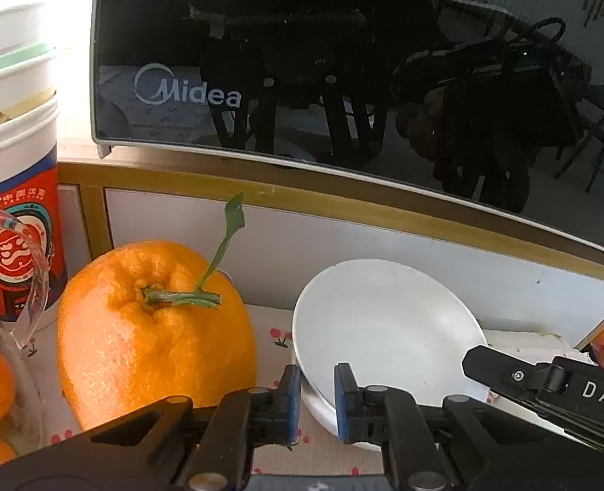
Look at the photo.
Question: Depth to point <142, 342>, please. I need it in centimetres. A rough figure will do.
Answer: 12

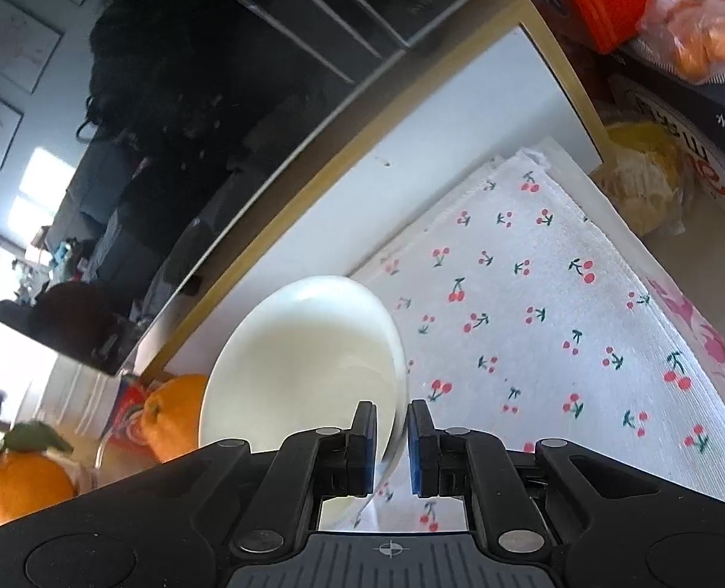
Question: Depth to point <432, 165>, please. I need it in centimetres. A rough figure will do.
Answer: 33

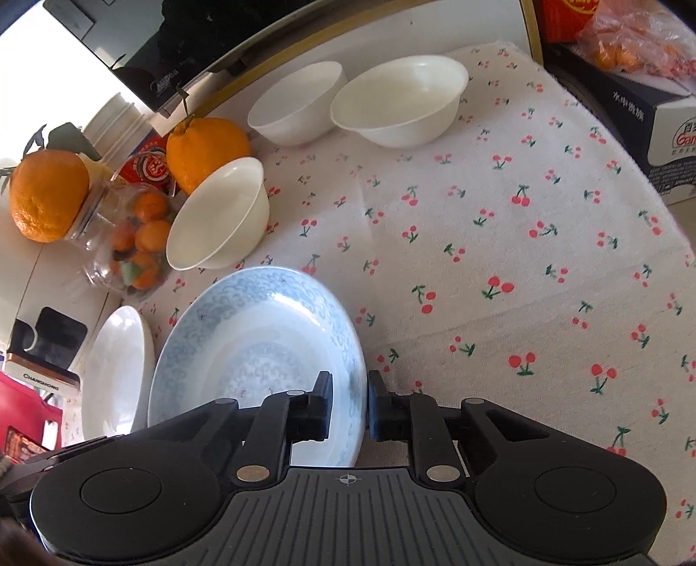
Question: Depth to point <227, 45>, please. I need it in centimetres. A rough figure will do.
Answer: 23

